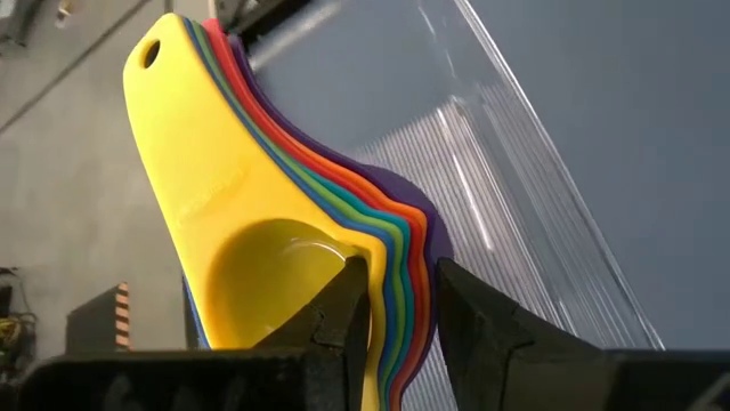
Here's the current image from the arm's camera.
Input: between the cups at (291,246) and the spot at pixel (69,226) which is further from camera
Output: The spot at pixel (69,226)
Input: Is the spot at pixel (99,314) farther from the camera than the spot at pixel (251,224), or is it the other way around?
Output: The spot at pixel (99,314)
Input: Which would the camera see as farther away: the spot at pixel (33,275) or the spot at pixel (309,35)?
Output: The spot at pixel (33,275)
Input: Distance of the spot at pixel (268,133) from the lens? Use centimeters.
Output: 11.0 cm
Input: What's the depth to the spot at pixel (238,17)? Use centimeters.
Output: 36.0 cm
